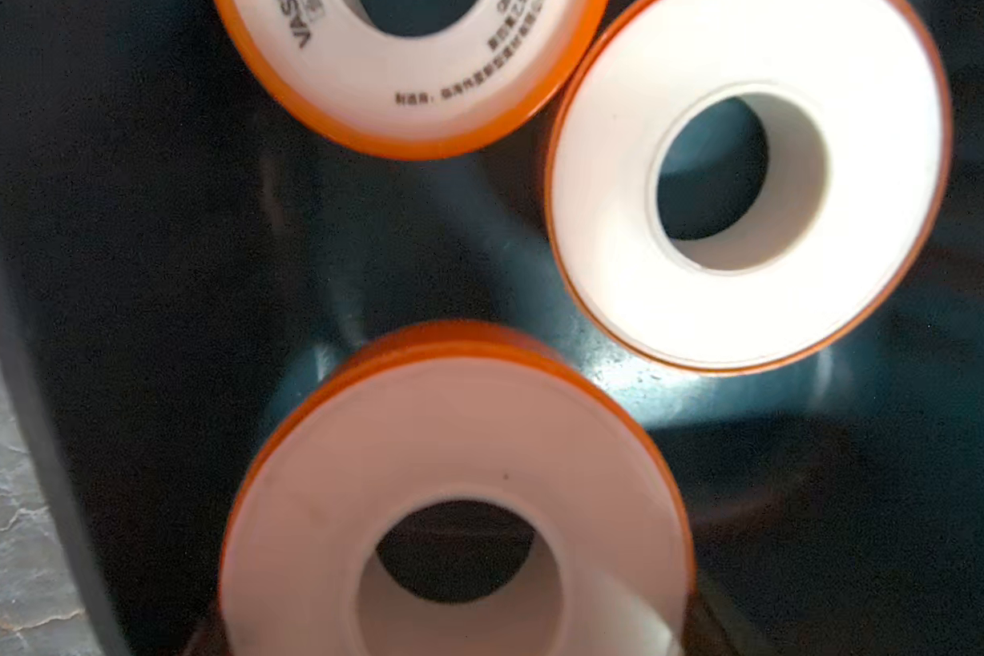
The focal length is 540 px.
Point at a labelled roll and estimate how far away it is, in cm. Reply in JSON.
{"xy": [781, 29], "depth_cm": 8.9}
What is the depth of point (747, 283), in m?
0.102
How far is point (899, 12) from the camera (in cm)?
8.8
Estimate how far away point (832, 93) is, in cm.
9.2
